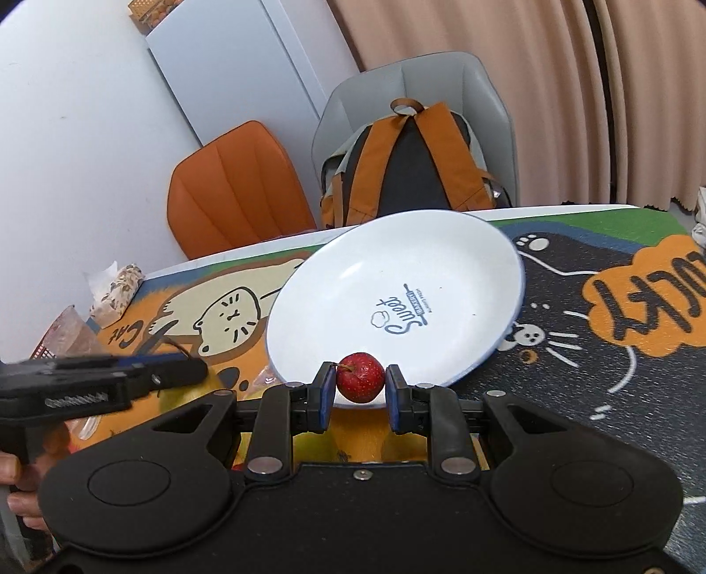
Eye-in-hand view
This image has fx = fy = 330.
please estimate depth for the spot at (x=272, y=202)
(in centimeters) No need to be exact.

100 cm

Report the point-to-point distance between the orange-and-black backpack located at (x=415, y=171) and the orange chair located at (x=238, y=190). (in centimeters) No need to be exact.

68 cm

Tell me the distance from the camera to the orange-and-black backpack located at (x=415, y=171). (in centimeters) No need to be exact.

57 cm

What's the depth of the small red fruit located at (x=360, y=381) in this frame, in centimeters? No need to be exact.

13 cm

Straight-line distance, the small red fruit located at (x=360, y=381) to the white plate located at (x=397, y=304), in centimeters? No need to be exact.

15 cm

